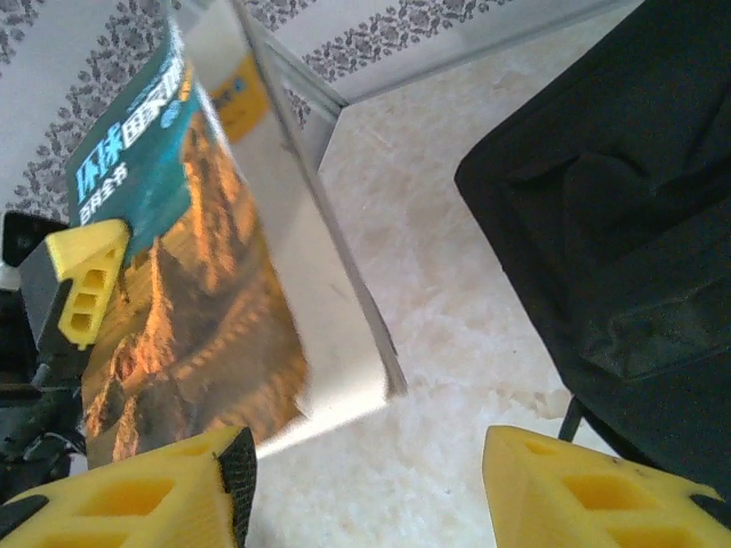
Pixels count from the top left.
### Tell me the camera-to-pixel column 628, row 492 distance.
It's about 0.068m away.

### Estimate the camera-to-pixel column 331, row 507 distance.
It's 0.490m away.

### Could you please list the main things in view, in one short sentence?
There is a book with a colourful cover, yellow gripper fingers, a black fabric item, a pale marbled surface and a patterned wall covering.

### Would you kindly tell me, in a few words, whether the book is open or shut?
It is shut.

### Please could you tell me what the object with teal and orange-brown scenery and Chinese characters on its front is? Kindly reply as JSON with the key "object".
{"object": "book"}

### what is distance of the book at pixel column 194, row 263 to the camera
About 0.189m from the camera.

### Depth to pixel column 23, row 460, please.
0.255m from the camera.

